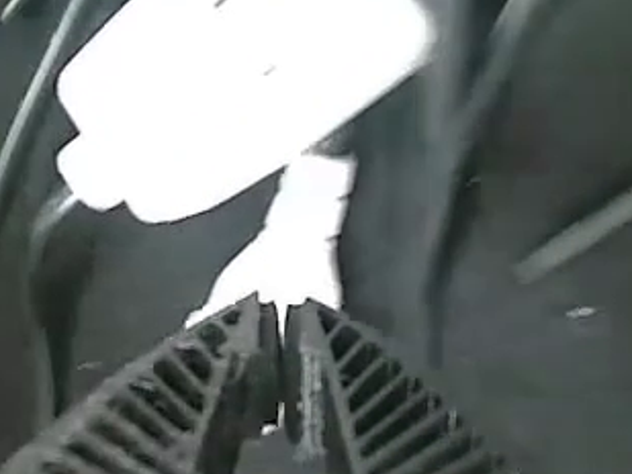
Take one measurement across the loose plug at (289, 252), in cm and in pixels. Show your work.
Actual size ≈ 1.7 cm
Edge pixels: (260, 233), (340, 286)
Apparent size = √((340 − 260)² + (286 − 233)²) = 96 px
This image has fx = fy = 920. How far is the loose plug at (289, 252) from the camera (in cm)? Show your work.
Depth = focal length × actual size / apparent size = 920 × 1.7 / 96 = 16.3 cm
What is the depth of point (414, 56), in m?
0.127
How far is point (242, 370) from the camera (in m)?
0.116
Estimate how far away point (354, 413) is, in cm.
10.8
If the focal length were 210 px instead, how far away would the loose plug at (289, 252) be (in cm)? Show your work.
Depth = focal length × actual size / apparent size = 210 × 1.7 / 96 = 3.7 cm
